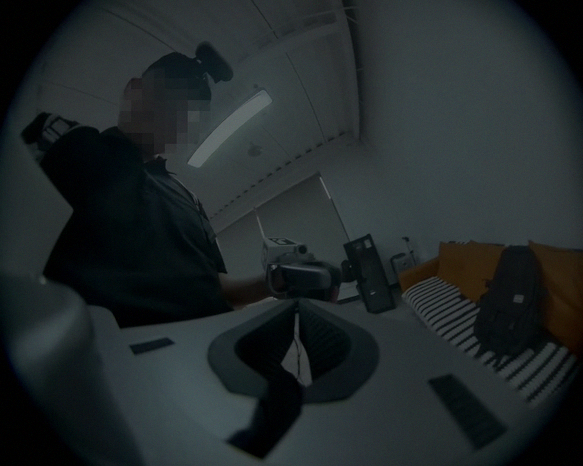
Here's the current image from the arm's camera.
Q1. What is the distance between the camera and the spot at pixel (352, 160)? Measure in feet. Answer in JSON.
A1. {"value_ft": 7}

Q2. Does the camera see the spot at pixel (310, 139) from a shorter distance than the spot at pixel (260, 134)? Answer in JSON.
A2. {"value": false}

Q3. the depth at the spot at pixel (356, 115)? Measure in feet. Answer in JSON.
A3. {"value_ft": 5}

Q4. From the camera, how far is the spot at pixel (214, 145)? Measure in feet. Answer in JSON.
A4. {"value_ft": 4}

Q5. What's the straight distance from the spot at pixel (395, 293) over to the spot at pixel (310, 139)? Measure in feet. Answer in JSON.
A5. {"value_ft": 9}

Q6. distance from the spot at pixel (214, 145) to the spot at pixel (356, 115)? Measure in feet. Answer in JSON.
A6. {"value_ft": 7}

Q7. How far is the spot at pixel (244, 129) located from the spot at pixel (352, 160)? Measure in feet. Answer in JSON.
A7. {"value_ft": 6}

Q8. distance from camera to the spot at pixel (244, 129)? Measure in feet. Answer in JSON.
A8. {"value_ft": 5}

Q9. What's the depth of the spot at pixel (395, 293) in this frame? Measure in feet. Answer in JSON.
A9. {"value_ft": 6}

